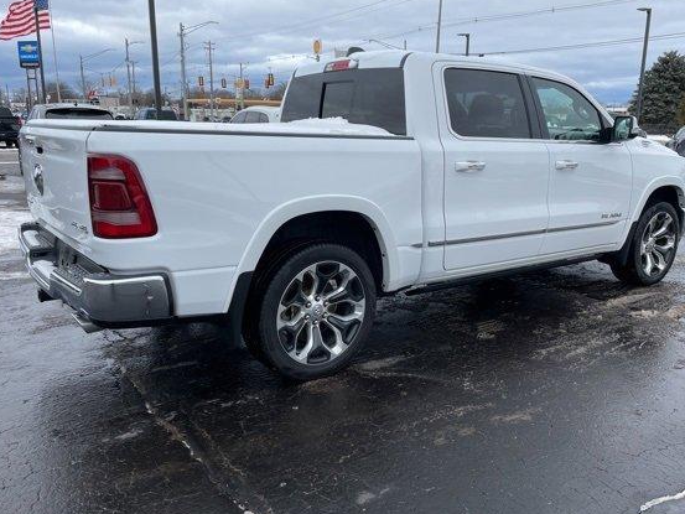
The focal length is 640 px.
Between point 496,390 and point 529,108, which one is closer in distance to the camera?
point 496,390

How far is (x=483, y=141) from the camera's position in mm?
4423

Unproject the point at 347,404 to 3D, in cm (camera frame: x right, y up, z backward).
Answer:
(3, -84, -364)

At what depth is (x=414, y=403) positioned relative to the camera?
367cm

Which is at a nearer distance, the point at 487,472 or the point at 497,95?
the point at 487,472

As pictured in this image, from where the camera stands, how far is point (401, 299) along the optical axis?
5.74 m

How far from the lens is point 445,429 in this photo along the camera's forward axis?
337 cm

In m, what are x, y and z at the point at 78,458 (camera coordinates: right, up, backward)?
(-1.26, -0.97, -3.08)

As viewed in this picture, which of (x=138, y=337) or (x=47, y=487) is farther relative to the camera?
(x=138, y=337)

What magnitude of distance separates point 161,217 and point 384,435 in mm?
1575

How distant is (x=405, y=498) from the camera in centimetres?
277

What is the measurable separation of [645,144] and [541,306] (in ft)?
6.11

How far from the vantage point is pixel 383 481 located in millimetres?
2904

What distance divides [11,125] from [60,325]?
79.7ft

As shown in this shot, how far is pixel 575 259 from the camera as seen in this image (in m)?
5.39

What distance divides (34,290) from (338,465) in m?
4.08

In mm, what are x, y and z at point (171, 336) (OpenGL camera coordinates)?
(-1253, -581, -4700)

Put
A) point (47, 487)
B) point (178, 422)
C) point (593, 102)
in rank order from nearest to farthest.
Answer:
point (47, 487) < point (178, 422) < point (593, 102)

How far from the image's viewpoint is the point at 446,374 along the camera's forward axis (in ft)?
13.3

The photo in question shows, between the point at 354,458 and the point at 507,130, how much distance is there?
2754mm

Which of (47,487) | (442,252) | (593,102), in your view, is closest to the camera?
(47,487)

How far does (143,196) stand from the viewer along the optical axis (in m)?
3.03

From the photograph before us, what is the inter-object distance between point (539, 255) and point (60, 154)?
347 centimetres
